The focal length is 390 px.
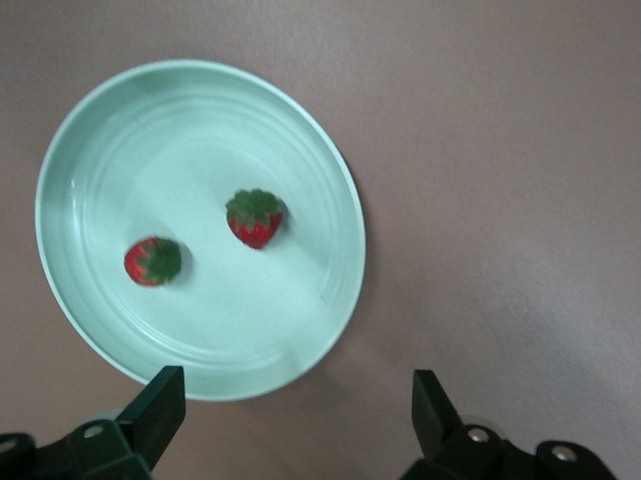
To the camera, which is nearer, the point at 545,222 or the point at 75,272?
the point at 545,222

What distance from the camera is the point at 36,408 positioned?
0.967 ft

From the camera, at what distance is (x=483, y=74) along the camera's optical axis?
0.21m

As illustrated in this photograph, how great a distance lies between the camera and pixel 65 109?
0.24 metres

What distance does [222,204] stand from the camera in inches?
9.45

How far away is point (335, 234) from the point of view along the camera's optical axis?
0.23 metres

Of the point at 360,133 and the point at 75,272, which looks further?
the point at 75,272

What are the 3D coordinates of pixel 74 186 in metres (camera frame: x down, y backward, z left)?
(-0.036, -0.238, 0.154)

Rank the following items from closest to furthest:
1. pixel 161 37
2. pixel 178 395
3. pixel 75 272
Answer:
pixel 178 395 → pixel 161 37 → pixel 75 272

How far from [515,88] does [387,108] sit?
69mm

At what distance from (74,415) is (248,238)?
0.21 meters

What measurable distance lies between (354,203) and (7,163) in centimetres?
23.4

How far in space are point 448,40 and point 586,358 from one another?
205 mm

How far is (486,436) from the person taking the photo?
103 mm

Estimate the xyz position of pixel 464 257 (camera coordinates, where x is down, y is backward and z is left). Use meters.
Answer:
(0.008, -0.232, -0.084)

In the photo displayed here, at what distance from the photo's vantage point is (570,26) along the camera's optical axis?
0.20m

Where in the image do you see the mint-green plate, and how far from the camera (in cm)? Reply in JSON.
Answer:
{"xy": [331, 169], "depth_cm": 21.5}

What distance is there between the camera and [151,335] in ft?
0.85
